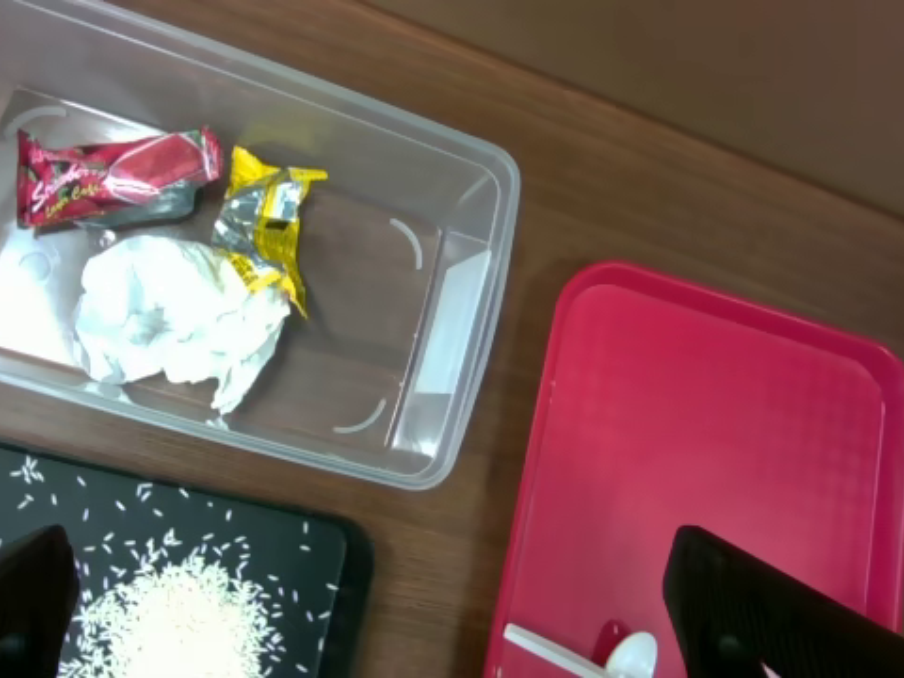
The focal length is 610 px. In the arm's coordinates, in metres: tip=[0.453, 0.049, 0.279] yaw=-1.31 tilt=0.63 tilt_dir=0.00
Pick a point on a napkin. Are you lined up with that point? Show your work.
Napkin: at (177, 321)
Going straight down, the gripper lands at: (287, 465)
Error right in the image ≈ -0.067 m
Error up in the image ≈ 0.084 m
Image right, in the arm's axes = (cos(yaw), sin(yaw)) = (cos(-1.31), sin(-1.31)) = (0.258, -0.966)
Image up, in the arm's axes = (-sin(yaw), cos(yaw)) = (0.966, 0.258)
Move = error right * image right + error up * image up = -0.067 * (0.258, -0.966) + 0.084 * (0.966, 0.258) = (0.064, 0.086) m
New position = tip + move = (0.453, 0.049) + (0.064, 0.086) = (0.517, 0.135) m
Distance to move = sqrt(0.064^2 + 0.086^2) = 0.107 m
Lined up (within 0.02 m)? 0.107 >= 0.02, so no
